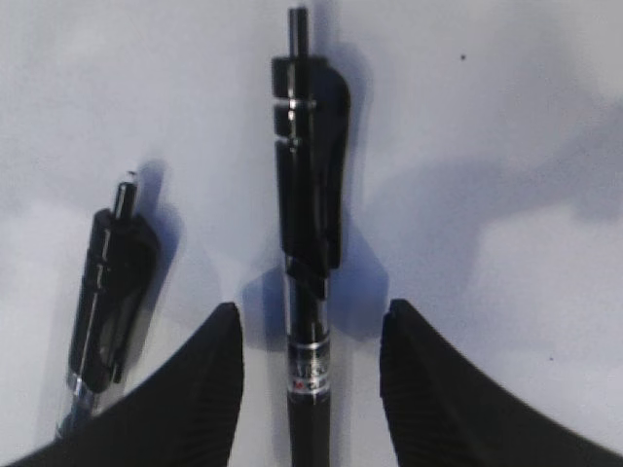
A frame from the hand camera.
The surface at (601, 77) lies at roughly 4.0 inches from the camera.
The actual distance between the surface at (362, 293) and the surface at (601, 77) is close to 2.8 inches.
The camera sees the surface at (210, 216) at a depth of 4.6 inches.
The distance from the surface at (194, 406) to the surface at (220, 70) is 2.6 inches.
Of the surface at (220, 70) and the surface at (362, 293), the one nearer the lens is the surface at (220, 70).
The distance between the lens and the surface at (23, 300) is 5.0 inches.
